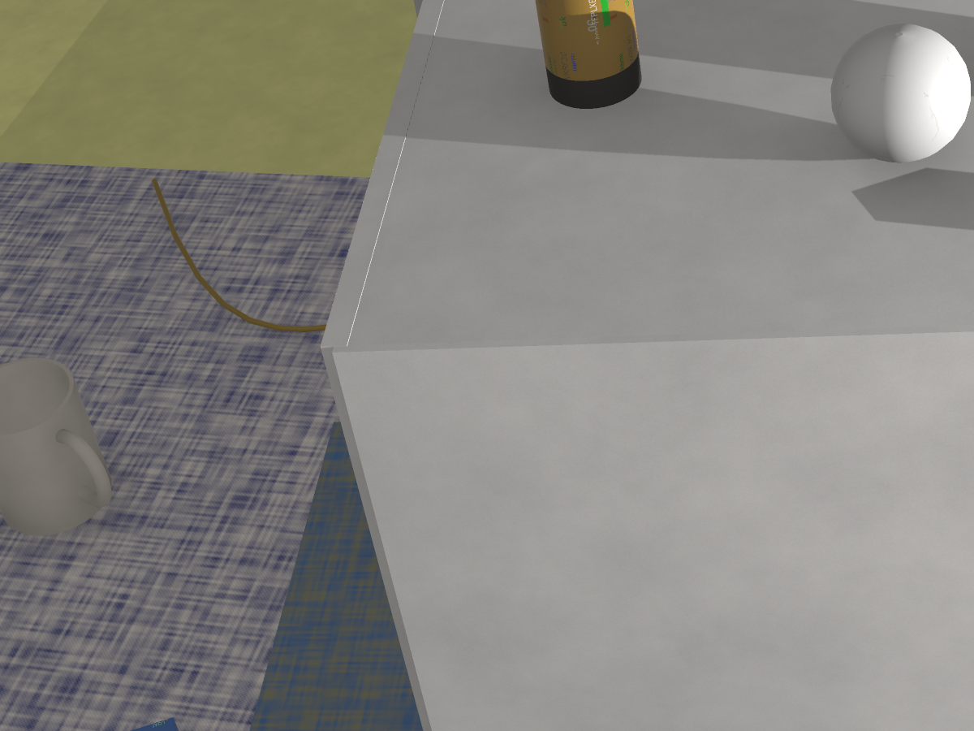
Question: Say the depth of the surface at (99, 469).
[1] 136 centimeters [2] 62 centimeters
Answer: 1

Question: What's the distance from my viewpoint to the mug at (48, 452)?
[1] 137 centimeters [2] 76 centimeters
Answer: 1

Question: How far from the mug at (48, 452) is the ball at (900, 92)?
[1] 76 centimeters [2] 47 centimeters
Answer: 1

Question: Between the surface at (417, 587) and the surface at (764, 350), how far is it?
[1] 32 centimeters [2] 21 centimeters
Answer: 2

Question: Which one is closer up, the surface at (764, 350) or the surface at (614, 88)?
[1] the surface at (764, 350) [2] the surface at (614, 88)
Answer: 1

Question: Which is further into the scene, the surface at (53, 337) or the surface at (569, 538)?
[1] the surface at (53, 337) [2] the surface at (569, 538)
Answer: 1

